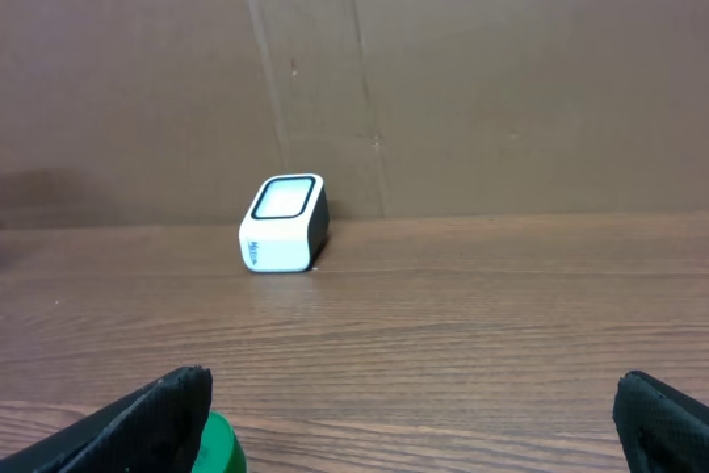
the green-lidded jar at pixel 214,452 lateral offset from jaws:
9.6cm left
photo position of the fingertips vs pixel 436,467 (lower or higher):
higher
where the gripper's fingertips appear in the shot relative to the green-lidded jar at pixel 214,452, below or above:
above
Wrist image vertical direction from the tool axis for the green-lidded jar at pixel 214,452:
down
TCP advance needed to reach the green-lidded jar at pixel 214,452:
6.9cm
